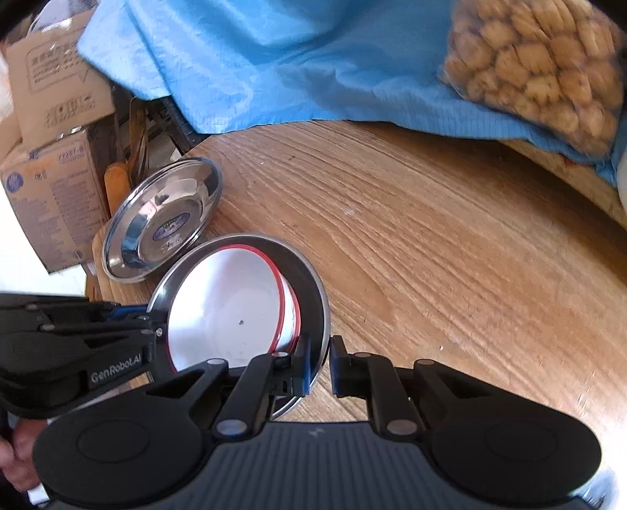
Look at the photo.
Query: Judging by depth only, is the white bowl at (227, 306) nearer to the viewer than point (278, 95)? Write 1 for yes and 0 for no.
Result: 1
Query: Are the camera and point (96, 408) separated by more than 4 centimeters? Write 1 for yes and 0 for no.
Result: 1
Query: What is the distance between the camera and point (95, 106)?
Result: 28.8 centimeters, roughly.
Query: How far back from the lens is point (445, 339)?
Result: It's 17.6 centimeters away.
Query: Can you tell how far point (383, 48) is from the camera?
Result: The depth is 25.1 centimeters.
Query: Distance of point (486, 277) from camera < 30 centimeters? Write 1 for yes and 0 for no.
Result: 1
